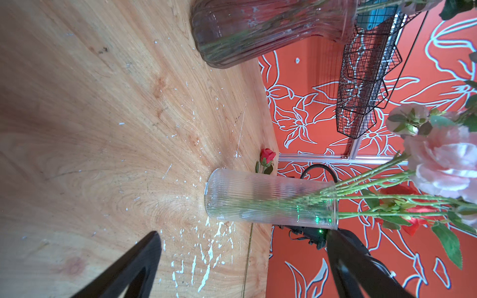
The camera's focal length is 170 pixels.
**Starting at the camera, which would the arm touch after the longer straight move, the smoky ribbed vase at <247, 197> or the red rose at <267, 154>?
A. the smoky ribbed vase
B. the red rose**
B.

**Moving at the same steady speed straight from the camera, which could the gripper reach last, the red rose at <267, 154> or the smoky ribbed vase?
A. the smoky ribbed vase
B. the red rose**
B.

